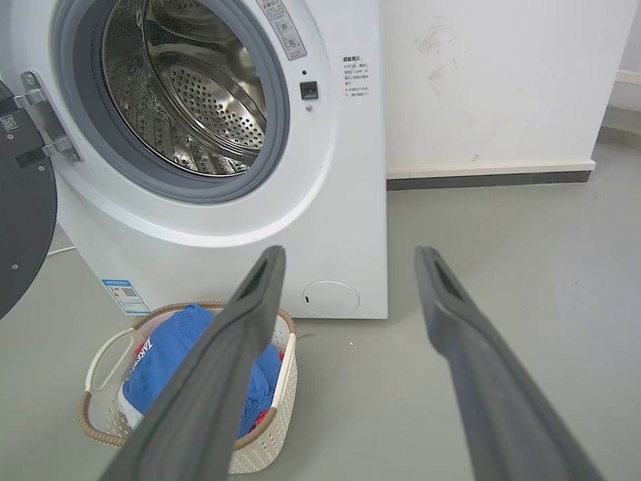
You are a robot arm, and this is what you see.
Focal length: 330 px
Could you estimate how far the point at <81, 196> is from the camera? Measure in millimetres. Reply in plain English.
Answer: The distance between the lens and the point at <81, 196> is 596mm.
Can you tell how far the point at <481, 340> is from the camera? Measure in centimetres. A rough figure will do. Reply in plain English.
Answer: Relative to the camera, the point at <481, 340> sits at a depth of 7cm.
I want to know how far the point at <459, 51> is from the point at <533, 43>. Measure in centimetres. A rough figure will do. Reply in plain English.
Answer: The distance from the point at <459, 51> to the point at <533, 43> is 20cm.
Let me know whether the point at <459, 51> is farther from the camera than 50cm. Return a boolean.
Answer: true
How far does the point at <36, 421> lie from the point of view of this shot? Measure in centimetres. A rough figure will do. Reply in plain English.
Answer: The depth of the point at <36, 421> is 65cm.
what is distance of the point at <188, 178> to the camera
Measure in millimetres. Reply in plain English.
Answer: Seen from the camera, the point at <188, 178> lies at a depth of 607mm.
